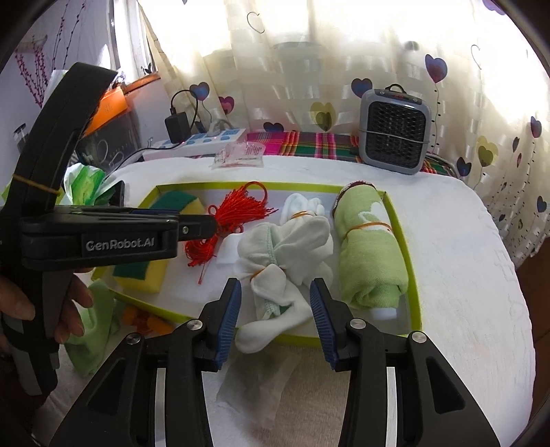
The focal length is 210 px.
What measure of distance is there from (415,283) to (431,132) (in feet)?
1.43

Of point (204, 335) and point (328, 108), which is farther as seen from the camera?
point (328, 108)

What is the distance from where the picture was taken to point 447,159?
13.51 inches

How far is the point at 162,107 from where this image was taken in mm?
448

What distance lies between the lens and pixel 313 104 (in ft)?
1.25

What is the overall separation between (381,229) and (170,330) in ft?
0.60

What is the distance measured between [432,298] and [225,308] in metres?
0.18

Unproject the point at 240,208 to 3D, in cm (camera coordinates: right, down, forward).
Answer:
(-3.3, -2.3, 21.1)

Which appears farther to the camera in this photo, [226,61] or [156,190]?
[226,61]

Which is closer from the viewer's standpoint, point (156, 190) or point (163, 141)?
point (156, 190)

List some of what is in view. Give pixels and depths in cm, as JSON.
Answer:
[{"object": "white cloth", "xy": [285, 275], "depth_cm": 14.1}]

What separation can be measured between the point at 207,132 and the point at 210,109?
2.36 inches

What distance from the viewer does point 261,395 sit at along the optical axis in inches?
4.04

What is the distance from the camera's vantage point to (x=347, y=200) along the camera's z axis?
0.589 feet

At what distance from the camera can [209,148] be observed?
38.8 cm

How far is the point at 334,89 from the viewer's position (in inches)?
13.42

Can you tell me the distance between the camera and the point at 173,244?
96 millimetres

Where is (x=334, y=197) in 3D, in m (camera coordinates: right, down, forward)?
(0.062, -0.034, 0.208)
